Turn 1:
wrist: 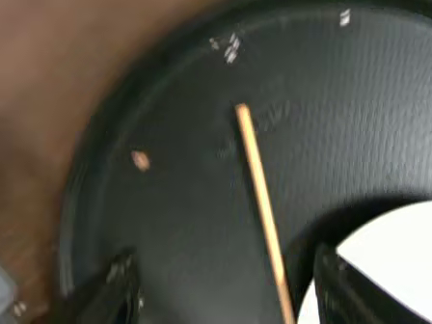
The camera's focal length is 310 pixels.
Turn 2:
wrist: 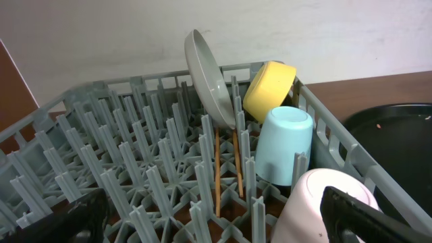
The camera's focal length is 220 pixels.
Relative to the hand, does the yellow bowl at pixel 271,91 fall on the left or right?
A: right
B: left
A
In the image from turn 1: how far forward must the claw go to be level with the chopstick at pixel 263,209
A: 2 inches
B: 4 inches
B
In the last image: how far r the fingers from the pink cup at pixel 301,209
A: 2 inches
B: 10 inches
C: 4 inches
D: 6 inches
C
